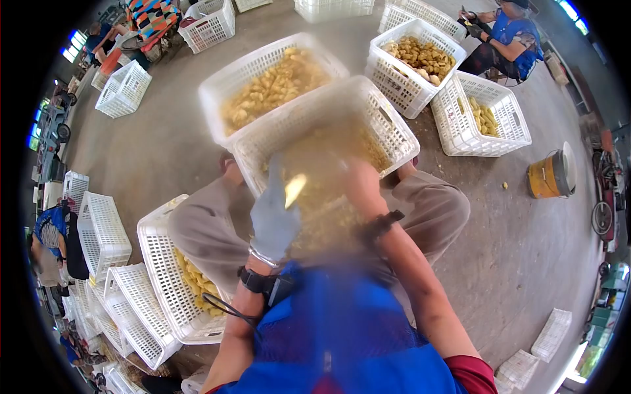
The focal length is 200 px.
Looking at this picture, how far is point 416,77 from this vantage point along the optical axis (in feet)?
2.151

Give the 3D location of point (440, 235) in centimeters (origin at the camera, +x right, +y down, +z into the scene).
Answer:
(24.1, 7.2, 40.7)

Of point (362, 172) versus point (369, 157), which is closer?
point (362, 172)

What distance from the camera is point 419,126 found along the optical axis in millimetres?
918

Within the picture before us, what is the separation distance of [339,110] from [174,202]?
712mm

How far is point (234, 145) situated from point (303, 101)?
0.848 feet

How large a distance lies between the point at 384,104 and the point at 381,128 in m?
0.119

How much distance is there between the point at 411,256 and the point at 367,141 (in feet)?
2.088

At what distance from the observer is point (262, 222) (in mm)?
314

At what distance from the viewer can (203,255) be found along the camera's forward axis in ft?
1.315

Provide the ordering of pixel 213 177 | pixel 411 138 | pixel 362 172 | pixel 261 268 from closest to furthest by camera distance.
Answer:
1. pixel 261 268
2. pixel 362 172
3. pixel 411 138
4. pixel 213 177

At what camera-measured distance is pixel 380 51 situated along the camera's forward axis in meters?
0.654

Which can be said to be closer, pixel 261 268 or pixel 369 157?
pixel 261 268

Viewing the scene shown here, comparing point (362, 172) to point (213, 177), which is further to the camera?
point (213, 177)

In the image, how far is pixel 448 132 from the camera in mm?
839

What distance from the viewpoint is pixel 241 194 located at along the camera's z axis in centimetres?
63.6

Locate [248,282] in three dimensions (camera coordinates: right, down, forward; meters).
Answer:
(-0.144, 0.134, 0.304)

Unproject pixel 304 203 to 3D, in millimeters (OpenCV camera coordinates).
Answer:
(-120, -1, 836)

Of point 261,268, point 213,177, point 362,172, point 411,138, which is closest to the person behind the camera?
point 261,268

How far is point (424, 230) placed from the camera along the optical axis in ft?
1.388

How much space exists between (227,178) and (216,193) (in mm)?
125

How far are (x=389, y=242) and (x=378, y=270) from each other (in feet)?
0.290

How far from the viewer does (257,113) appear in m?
0.721
